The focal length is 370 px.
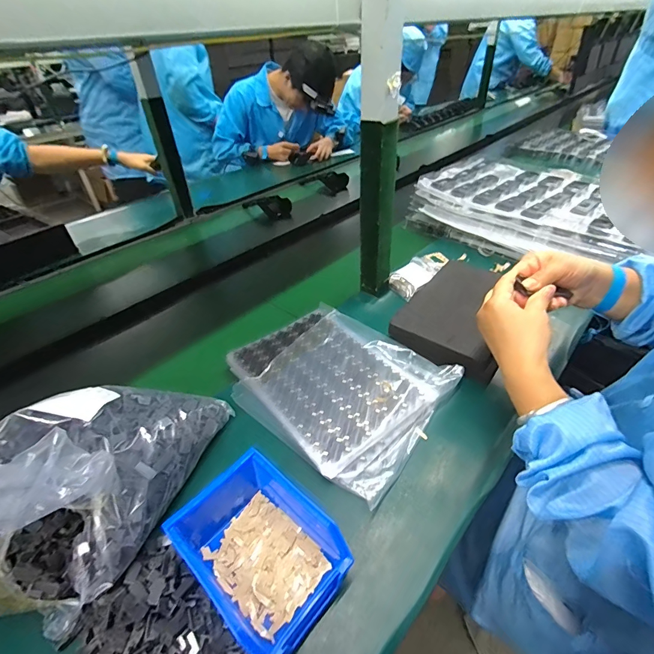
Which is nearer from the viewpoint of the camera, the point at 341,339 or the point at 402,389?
the point at 402,389

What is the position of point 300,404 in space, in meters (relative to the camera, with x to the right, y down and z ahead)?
(-0.036, 0.105, 0.498)

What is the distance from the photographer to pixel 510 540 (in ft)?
1.81

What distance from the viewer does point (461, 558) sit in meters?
0.63

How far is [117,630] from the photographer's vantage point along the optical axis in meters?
0.32

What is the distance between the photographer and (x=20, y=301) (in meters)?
0.83

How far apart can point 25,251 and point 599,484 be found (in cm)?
115.6

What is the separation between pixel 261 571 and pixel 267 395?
210 mm

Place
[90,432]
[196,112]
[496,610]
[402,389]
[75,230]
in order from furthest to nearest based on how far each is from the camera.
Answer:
[196,112], [75,230], [496,610], [402,389], [90,432]

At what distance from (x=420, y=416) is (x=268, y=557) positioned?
9.72 inches

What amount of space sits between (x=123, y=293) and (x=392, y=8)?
742 millimetres

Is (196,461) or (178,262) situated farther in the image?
(178,262)

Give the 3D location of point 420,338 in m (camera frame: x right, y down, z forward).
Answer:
(0.142, 0.018, 0.557)

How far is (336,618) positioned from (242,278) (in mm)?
647

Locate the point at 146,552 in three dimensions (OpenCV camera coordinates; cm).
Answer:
(-18.1, 22.6, 36.7)

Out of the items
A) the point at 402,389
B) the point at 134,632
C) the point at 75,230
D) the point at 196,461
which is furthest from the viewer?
the point at 75,230

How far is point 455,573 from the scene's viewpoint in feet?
2.12

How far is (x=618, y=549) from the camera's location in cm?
29.3

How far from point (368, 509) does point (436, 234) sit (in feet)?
2.39

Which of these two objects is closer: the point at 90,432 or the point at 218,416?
the point at 90,432

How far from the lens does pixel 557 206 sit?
2.633 feet

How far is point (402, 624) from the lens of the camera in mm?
323

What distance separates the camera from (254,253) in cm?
90.1
